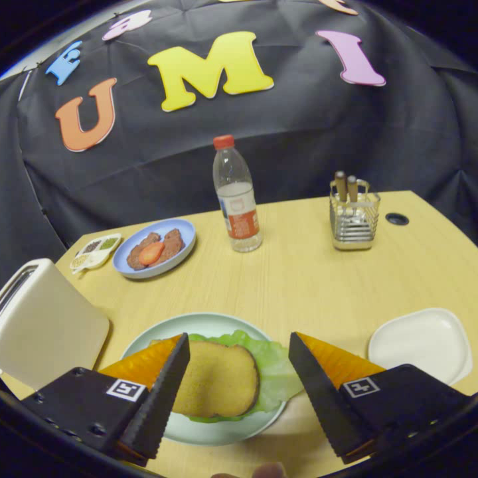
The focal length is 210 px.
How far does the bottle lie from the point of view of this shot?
34.5 cm.
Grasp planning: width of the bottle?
6.2 cm.
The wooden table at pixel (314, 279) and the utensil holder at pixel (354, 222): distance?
13.3 cm.
